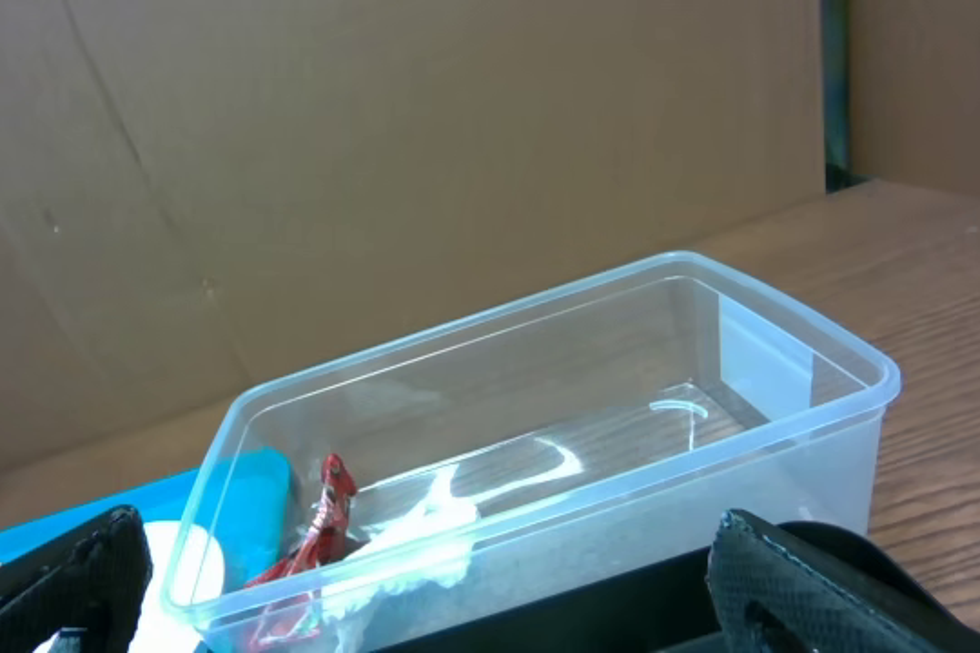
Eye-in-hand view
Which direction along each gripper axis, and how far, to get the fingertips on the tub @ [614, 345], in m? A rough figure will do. Right: 0.13 meters, then down: 0.11 meters, then forward: 0.29 meters.
